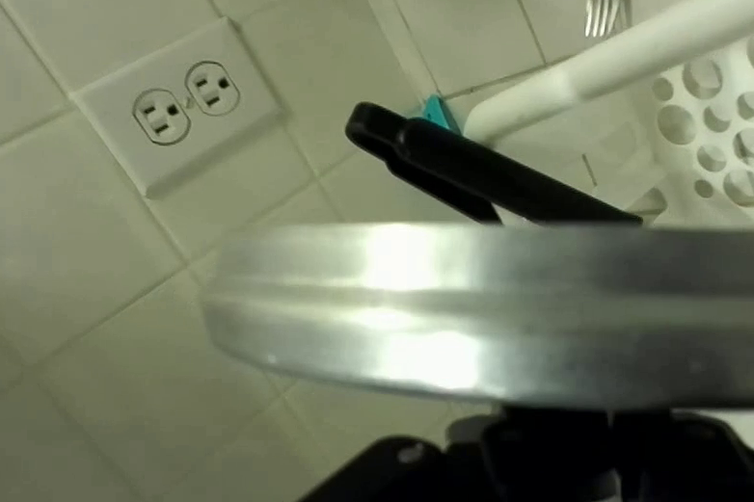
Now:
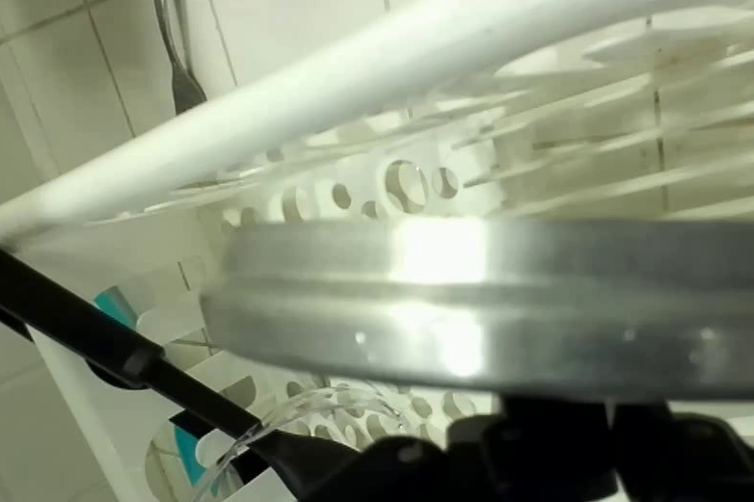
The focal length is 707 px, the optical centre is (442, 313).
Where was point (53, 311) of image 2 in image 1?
[538, 198]
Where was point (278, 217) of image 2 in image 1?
[734, 61]
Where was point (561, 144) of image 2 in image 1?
out of view
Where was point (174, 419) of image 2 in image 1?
hidden
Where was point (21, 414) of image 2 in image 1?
hidden
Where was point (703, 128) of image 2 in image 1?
out of view
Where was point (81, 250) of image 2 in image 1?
[542, 135]
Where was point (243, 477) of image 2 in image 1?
hidden
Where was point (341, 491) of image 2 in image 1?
on the gripper
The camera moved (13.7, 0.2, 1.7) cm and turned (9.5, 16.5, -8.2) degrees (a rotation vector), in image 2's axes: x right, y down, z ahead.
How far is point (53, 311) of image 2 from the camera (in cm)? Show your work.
Match in image 1: (538, 198)
Lens distortion: small
Corrected for the turn = (538, 198) rotated by (-9.5, -16.5, 8.2) degrees = (340, 317)
Parallax in x = 340 - 53 = 287 px
Pixels from centre = 340 - 442 = -102 px
Depth = (focal length × move right - pixels from centre × move ahead) / parallax = (707 × 13.7 - (-102) × 1.7) / 287 = (9685.9 - (-173.4)) / 287 = 9859.3 / 287 = 34.4 cm
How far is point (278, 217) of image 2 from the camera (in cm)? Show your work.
Match in image 1: (734, 61)
Lens distortion: small
Corrected for the turn = (734, 61) rotated by (-9.5, -16.5, 8.2) degrees = (530, 226)
Parallax in x = 530 - 278 = 252 px
Pixels from centre = 530 - 442 = 88 px
Depth = (focal length × move right - pixels from centre × move ahead) / parallax = (707 × 13.7 - 88 × 1.7) / 252 = (9685.9 - 149.6) / 252 = 9536.3 / 252 = 37.8 cm
